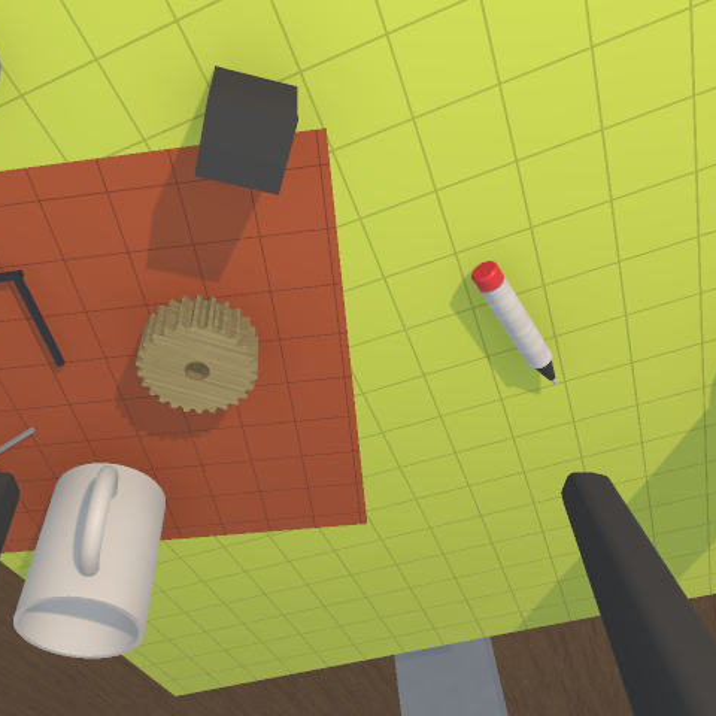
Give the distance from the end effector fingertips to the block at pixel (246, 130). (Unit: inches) Around 6.0 in
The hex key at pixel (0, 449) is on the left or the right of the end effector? Left
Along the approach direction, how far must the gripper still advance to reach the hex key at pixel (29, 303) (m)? Around 0.183 m
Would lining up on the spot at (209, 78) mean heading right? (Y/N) N
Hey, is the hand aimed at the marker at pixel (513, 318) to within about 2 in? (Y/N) N
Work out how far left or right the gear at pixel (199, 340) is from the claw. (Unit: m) Left 0.041 m
